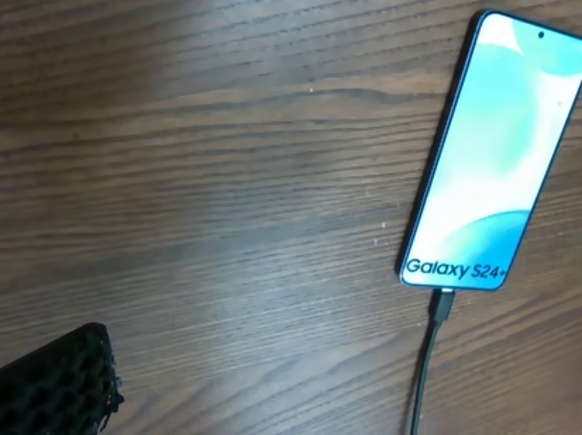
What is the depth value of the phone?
0.24 metres

